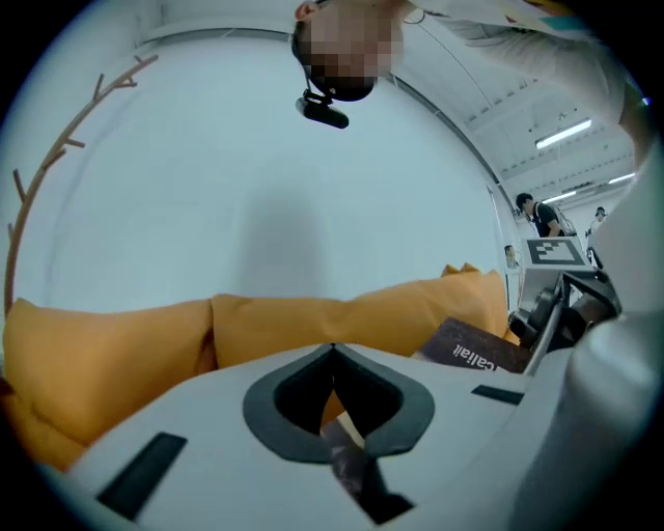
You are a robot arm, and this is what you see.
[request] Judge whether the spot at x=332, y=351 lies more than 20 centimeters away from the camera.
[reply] No.
